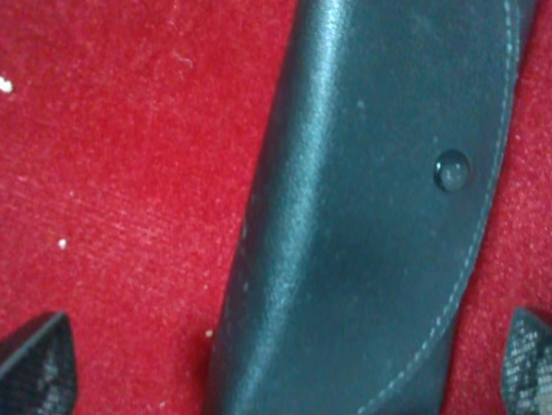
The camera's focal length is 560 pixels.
[INFO] farther target (the spot at pixel (67, 233), the spot at pixel (410, 107)): The spot at pixel (67, 233).
[INFO] the case seen at (381, 188) → the spot at pixel (154, 198) length: 7.3 centimeters.
[INFO] nearest pick (the case seen at (381, 188), the spot at pixel (154, 198)): The case seen at (381, 188).
[INFO] camera range to the spot at pixel (435, 286): 14.6 centimeters.
